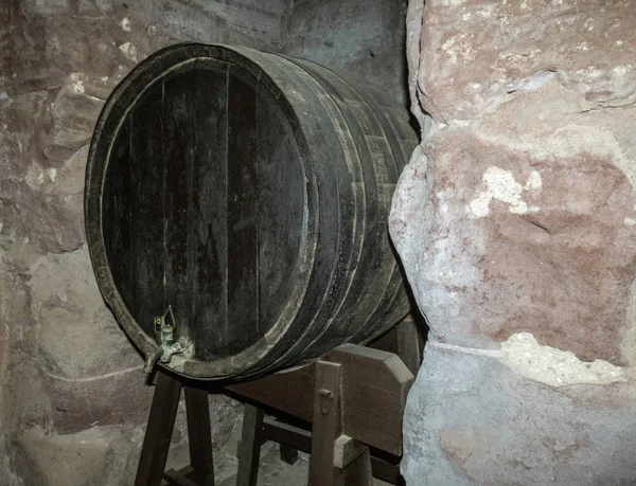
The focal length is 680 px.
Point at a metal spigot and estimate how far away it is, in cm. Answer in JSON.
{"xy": [164, 341], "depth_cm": 161.7}
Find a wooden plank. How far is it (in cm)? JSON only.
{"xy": [209, 211], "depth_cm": 154.9}
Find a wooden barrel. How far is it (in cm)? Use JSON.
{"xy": [247, 209], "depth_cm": 148.7}
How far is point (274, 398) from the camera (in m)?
1.66
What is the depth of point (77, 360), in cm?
195.5
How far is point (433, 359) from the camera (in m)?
1.21
